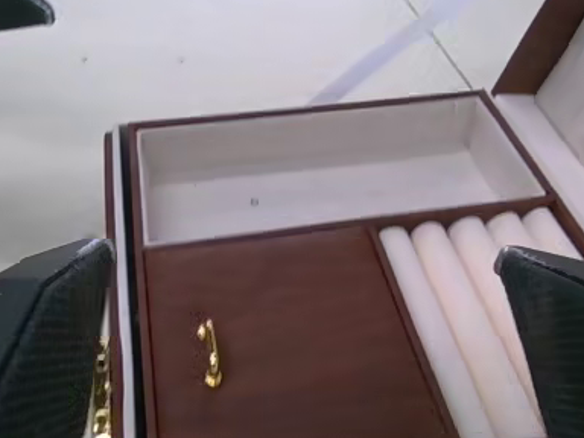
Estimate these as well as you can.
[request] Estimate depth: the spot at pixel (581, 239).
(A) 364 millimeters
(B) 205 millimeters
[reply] B
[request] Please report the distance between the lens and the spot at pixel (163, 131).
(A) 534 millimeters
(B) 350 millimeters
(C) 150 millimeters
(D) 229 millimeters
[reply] D
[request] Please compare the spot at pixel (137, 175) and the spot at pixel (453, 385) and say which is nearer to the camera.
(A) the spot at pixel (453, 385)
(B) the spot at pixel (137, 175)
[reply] A
